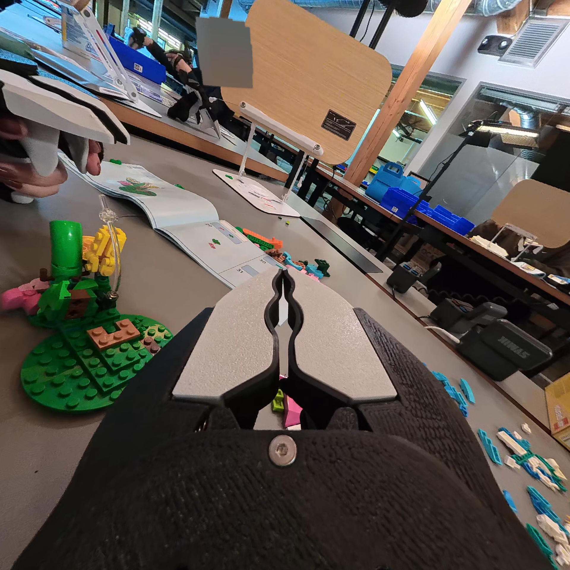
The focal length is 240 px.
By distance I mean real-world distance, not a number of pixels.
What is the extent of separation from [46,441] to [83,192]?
28.6 centimetres

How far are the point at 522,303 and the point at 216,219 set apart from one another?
164.1 cm

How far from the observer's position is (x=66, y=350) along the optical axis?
142 mm

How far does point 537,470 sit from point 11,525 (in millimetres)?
415

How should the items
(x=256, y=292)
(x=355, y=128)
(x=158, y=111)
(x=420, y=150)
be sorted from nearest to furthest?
(x=256, y=292)
(x=355, y=128)
(x=158, y=111)
(x=420, y=150)

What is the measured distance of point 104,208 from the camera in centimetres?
26.6

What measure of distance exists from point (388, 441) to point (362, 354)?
0.090 ft

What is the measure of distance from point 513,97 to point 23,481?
15.070 feet

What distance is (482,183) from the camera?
10.113 feet

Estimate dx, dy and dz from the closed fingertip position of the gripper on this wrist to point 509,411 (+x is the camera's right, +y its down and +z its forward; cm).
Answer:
(31.2, 18.4, 18.7)

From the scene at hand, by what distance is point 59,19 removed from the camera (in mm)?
1401

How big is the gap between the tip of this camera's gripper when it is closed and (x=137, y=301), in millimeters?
136

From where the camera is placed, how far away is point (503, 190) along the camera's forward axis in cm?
295.1

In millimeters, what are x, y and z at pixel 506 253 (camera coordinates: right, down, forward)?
(1262, -180, 1363)

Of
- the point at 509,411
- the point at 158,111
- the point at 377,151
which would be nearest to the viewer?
the point at 509,411

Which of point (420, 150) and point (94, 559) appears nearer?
point (94, 559)

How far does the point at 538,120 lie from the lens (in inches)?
116.10

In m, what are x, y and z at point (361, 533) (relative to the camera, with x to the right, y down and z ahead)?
(0.013, 0.041, 0.040)

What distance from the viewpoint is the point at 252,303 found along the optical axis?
0.098 meters

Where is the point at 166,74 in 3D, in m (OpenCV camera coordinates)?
(-1.253, -2.230, 2.539)

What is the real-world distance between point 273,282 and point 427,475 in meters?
0.083

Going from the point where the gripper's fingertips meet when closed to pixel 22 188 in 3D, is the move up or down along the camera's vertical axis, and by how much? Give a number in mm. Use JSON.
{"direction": "up", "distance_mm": 77}

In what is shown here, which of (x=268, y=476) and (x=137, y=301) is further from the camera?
(x=137, y=301)

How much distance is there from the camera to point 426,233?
157.2cm

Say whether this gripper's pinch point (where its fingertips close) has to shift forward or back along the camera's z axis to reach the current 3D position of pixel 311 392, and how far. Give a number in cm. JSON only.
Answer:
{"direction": "back", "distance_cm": 7.5}

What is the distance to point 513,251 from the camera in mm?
1485

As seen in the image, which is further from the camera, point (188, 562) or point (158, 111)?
point (158, 111)
